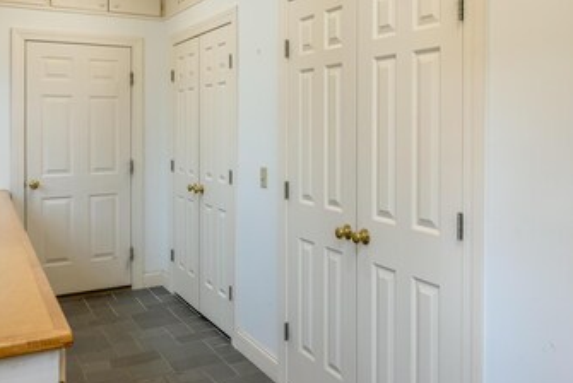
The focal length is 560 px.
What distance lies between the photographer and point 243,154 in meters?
3.34

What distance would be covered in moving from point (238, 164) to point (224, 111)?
407 mm

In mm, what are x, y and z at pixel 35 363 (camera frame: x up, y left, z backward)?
(-439, 652, -1521)

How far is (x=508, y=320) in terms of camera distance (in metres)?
1.76

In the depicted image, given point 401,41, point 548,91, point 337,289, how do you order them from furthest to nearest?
point 337,289, point 401,41, point 548,91

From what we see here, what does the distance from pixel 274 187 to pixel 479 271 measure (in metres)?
1.41

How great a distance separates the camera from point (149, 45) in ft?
15.2

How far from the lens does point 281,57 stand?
9.32ft

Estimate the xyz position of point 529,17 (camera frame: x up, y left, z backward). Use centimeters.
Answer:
(51, -71, -158)

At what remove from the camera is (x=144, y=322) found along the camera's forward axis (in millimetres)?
4074

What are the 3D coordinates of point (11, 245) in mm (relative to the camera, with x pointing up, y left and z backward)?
(-230, 1219, -2538)

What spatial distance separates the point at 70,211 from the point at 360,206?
2.98 metres

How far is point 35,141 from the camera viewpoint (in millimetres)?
4348

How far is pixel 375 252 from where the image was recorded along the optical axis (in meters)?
2.30

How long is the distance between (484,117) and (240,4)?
6.55 feet

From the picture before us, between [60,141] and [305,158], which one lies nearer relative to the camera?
[305,158]

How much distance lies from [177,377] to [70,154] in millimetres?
2135

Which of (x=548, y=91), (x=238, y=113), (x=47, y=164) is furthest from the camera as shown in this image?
(x=47, y=164)

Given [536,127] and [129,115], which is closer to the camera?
[536,127]

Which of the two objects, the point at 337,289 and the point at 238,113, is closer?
the point at 337,289

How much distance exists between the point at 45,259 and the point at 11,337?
10.6 ft

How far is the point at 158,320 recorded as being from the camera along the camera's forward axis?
4111 millimetres

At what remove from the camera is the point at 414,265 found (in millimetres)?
2099
